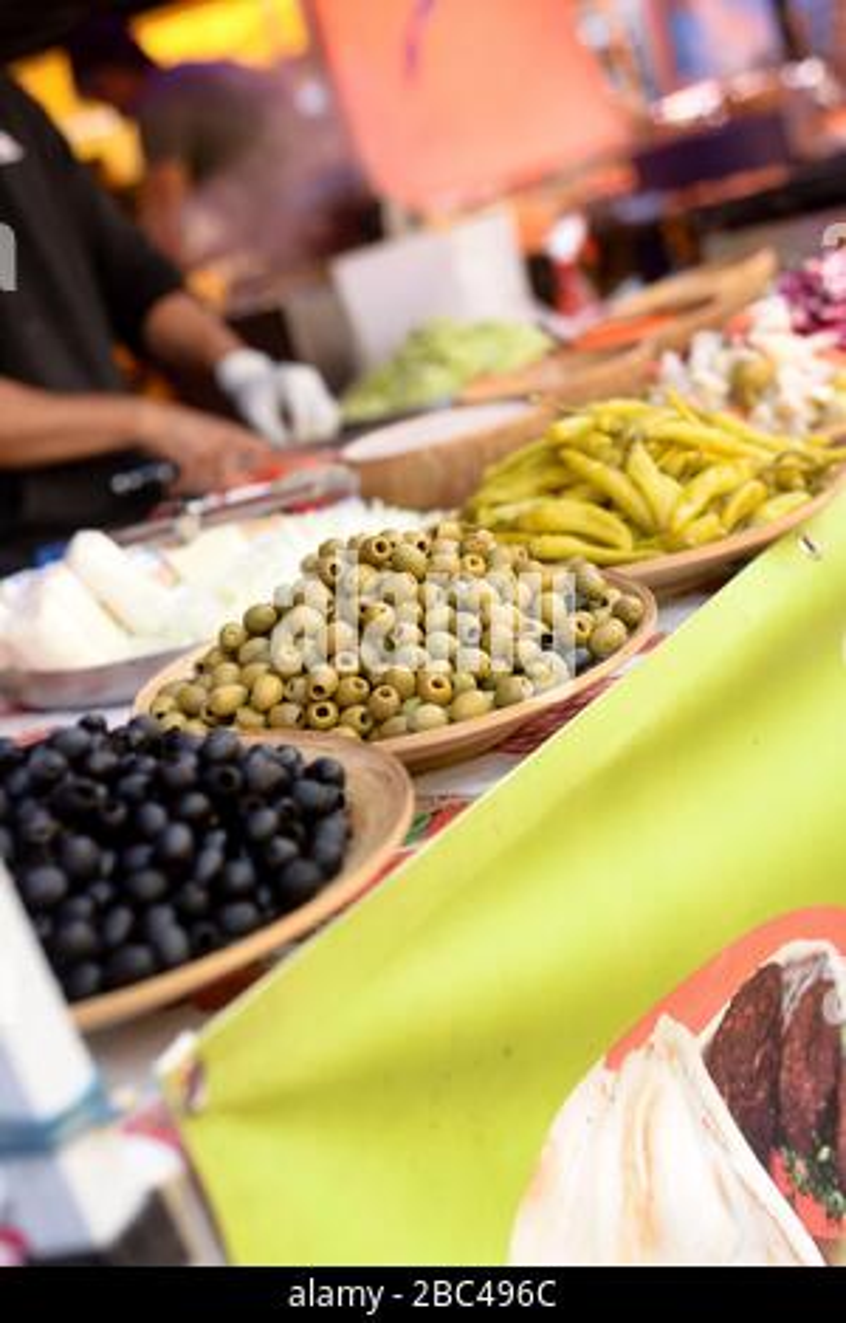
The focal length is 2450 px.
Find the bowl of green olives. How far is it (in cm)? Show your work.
Pixel: (407, 647)
Edges: (142, 692), (655, 607)
Size in pixels = √((655 − 142)² + (692 − 607)²) = 520 px
Physical size ≈ 33.3 cm
Distance = focal length × physical size ÷ size in pixels = 2450 × 33.3 ÷ 520 = 156.9 cm
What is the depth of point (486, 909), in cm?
134.2
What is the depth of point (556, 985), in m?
1.374
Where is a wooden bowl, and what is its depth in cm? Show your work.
Pixel: (463, 732)
Edges: (136, 709), (650, 636)
Size in pixels = √((650 − 136)² + (709 − 636)²) = 519 px
Physical size ≈ 32.0 cm
Distance = focal length × physical size ÷ size in pixels = 2450 × 32.0 ÷ 519 = 151.1 cm
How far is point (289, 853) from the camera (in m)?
1.299
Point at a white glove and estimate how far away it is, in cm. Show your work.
Pixel: (277, 399)
Edges: (218, 365), (336, 433)
Size in pixels = √((336 − 218)² + (433 − 365)²) = 136 px
Physical size ≈ 16.1 cm
Distance = focal length × physical size ÷ size in pixels = 2450 × 16.1 ÷ 136 = 290.0 cm
